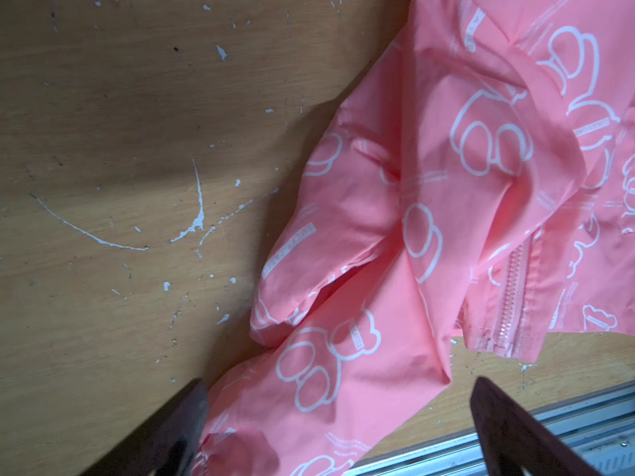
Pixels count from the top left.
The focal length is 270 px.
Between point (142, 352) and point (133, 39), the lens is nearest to point (133, 39).
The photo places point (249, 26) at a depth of 157 millimetres.
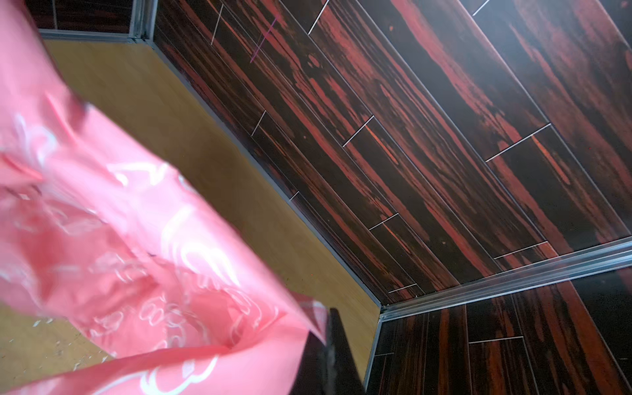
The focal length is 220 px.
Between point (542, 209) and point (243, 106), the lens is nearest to point (542, 209).
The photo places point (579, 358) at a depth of 371 millimetres.
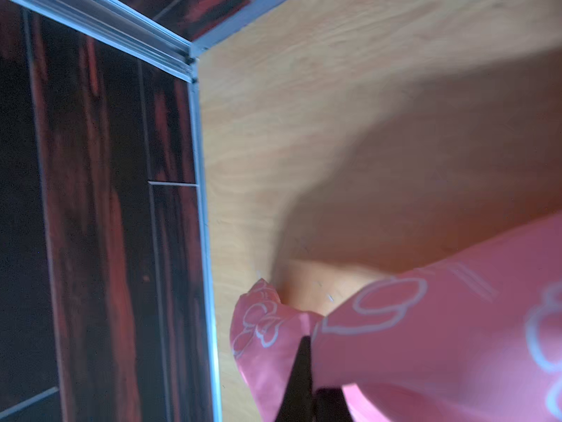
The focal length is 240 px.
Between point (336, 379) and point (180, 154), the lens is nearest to point (336, 379).
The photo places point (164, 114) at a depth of 398 millimetres.
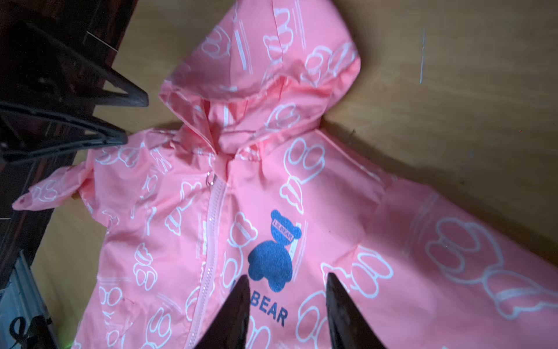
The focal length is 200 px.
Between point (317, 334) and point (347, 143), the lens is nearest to point (317, 334).
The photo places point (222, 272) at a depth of 220 millimetres.
